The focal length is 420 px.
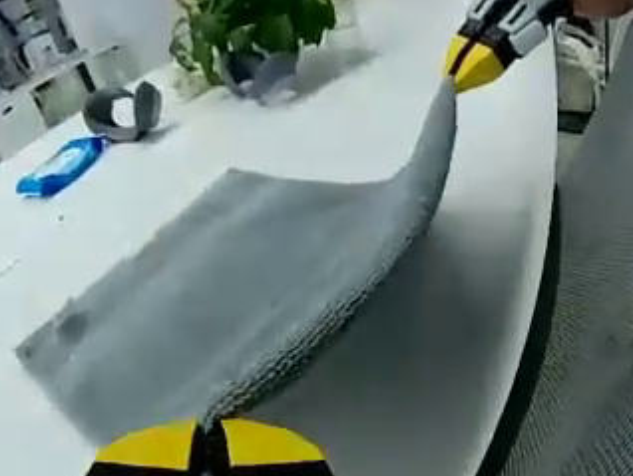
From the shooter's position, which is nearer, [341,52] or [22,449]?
[22,449]

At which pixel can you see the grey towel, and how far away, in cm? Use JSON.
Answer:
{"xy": [257, 269], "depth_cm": 37.7}

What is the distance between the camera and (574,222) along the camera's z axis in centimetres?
34.1

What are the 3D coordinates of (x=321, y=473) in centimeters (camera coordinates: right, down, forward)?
(0.3, 5.0, 8.1)

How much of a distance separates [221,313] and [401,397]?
164mm

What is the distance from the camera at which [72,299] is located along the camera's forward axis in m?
0.384

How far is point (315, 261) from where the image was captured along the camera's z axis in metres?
0.370

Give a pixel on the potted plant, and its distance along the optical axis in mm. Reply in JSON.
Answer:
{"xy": [257, 2], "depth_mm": 692}

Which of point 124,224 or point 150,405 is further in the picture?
point 124,224

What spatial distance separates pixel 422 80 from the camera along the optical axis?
686mm

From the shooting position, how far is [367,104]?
2.092 feet

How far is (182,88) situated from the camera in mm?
840

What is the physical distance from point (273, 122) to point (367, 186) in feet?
0.879

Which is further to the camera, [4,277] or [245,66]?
[245,66]

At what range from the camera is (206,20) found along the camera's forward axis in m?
0.725

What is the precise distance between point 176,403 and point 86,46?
13.108 ft

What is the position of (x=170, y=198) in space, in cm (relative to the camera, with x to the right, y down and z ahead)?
(-18.8, -5.2, 51.8)

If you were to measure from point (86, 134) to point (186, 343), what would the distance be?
2.475 feet

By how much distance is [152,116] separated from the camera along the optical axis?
2.308ft
